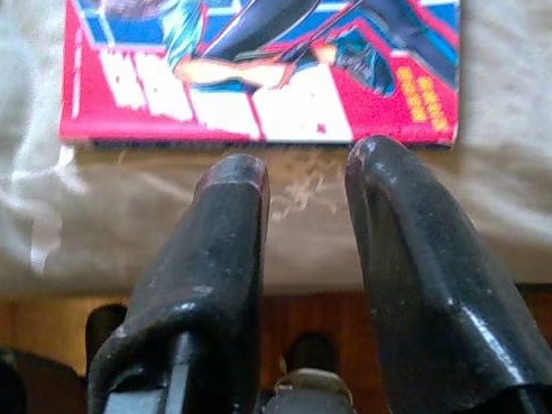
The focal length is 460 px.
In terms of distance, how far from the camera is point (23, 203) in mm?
251

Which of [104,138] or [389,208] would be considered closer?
[389,208]

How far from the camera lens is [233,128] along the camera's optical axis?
9.07 inches

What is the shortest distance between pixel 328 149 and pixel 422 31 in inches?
2.88

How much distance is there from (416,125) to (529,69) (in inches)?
2.39

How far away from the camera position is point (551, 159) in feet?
0.709

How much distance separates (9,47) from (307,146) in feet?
0.552

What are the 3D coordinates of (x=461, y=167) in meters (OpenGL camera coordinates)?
(0.092, 0.019, -0.221)

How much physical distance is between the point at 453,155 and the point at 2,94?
0.237m

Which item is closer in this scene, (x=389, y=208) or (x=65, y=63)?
(x=389, y=208)

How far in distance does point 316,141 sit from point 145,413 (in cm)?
17.6

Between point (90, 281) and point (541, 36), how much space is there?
0.906ft

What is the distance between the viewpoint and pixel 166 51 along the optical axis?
23.6cm

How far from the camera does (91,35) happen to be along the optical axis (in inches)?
9.50

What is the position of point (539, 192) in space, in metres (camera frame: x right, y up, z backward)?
(0.132, 0.007, -0.221)

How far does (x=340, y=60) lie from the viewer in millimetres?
224

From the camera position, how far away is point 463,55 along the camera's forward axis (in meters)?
0.219

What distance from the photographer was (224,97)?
9.10 inches

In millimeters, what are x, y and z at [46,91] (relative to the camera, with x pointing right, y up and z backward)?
(-121, 60, -245)

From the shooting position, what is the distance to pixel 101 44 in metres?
0.240

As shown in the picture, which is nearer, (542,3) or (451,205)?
(451,205)
